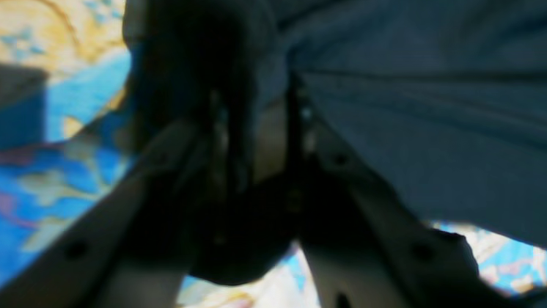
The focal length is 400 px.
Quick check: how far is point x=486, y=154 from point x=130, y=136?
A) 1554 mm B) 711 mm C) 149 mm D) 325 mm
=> C)
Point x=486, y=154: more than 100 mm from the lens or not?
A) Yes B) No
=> A)
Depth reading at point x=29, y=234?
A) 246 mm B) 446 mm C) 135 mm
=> C)
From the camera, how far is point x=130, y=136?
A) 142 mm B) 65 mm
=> A)
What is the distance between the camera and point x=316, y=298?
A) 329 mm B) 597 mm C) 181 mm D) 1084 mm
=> C)
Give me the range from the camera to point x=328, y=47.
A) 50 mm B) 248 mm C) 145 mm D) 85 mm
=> C)
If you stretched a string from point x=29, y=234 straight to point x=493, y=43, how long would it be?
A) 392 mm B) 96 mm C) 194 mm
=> C)
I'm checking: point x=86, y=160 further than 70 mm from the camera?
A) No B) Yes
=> B)
